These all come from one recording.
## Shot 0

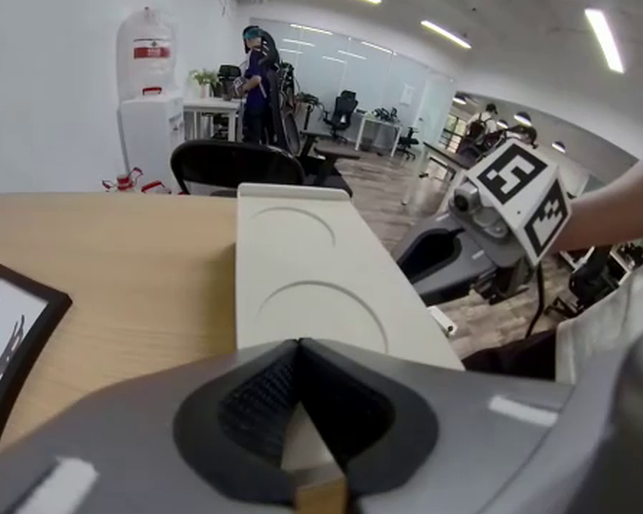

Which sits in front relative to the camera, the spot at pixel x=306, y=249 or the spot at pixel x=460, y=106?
spot at pixel x=306, y=249
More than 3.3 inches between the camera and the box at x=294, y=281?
Yes.
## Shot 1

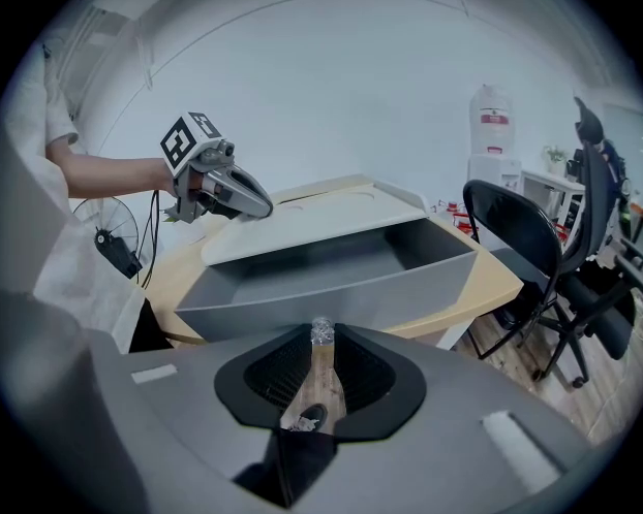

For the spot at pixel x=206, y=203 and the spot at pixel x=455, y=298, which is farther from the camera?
spot at pixel x=206, y=203
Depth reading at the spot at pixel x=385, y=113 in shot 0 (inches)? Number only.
149.7
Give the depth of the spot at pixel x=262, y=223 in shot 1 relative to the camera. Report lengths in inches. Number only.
8.0
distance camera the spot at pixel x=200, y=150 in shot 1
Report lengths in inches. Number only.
5.8
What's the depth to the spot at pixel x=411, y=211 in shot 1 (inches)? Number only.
5.3
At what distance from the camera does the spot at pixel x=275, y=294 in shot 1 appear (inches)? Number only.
6.7
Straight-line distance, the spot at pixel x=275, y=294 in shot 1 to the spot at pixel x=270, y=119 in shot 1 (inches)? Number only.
40.6
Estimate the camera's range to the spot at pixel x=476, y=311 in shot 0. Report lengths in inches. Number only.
59.4
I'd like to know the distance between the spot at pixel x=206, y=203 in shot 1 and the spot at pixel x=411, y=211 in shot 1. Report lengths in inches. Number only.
11.4
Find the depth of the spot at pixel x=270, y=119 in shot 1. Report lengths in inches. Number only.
27.7
